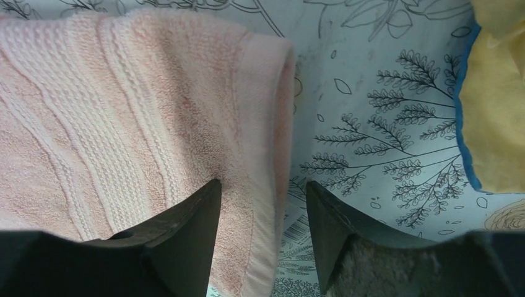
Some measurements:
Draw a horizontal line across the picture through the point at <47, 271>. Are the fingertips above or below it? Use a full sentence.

The fingertips appear above the point at <47, 271> in the picture.

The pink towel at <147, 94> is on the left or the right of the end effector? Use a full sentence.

To center on the pink towel at <147, 94>, the arm must translate left.

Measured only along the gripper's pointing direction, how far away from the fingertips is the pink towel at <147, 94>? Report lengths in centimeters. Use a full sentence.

The approach-axis offset between the TCP and the pink towel at <147, 94> is 2.1 cm.

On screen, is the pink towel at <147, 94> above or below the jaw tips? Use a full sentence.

The pink towel at <147, 94> appears above the jaw tips in the camera image.

